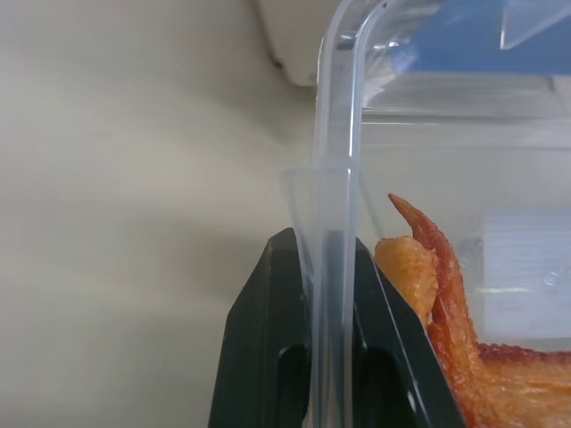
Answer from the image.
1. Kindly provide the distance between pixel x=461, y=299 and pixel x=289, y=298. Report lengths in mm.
Measured in 3D, the distance from pixel x=461, y=299 to pixel x=289, y=298 is 56 mm.
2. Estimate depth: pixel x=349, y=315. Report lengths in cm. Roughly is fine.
In this image, the depth of pixel x=349, y=315 is roughly 6 cm.
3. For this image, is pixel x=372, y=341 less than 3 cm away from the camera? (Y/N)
N
